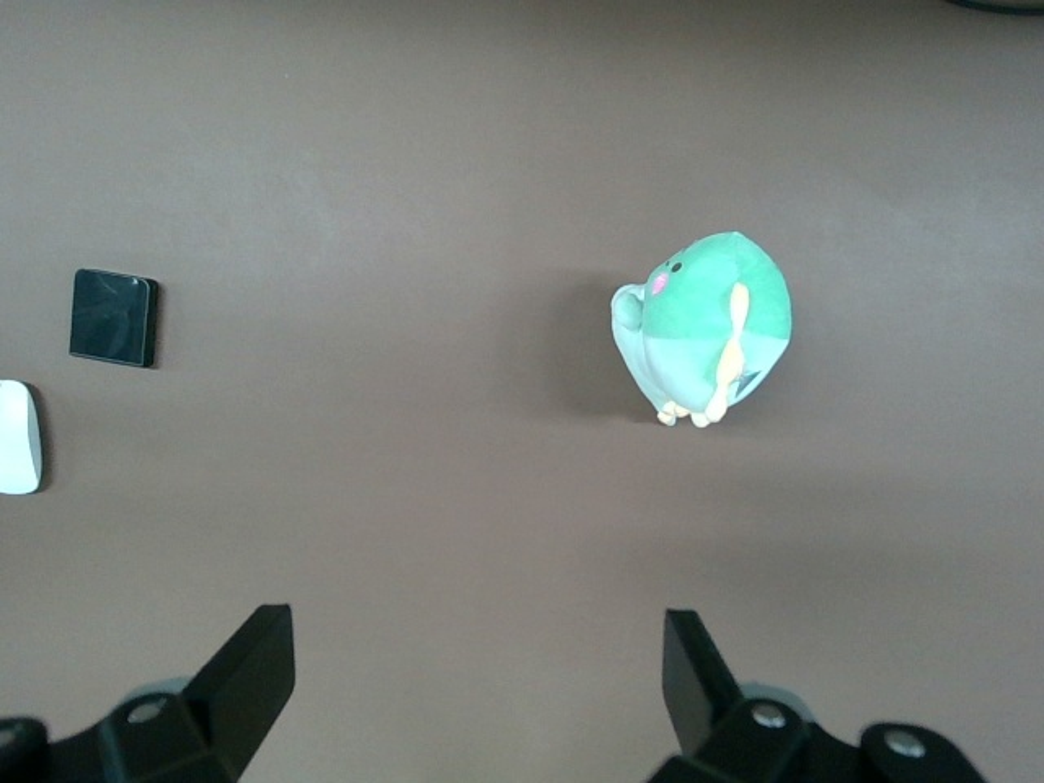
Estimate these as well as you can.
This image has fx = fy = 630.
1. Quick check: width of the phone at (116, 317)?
Maybe 81 millimeters.
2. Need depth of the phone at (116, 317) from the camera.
Around 599 millimeters.
